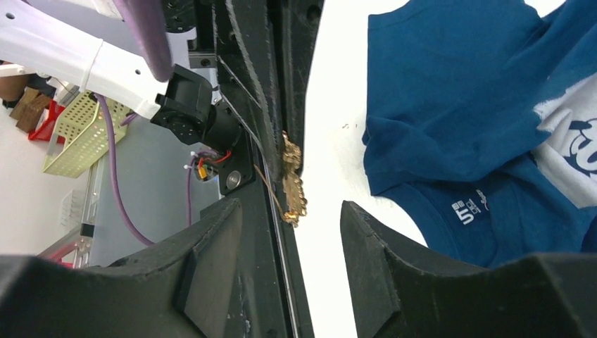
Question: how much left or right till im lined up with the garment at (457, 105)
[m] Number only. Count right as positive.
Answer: 0.172

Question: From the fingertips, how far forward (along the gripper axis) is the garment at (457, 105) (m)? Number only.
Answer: 0.170

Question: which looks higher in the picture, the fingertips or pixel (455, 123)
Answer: pixel (455, 123)

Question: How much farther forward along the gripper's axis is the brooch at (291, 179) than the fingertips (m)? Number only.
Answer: 0.007

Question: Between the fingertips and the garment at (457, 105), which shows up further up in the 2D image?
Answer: the garment at (457, 105)

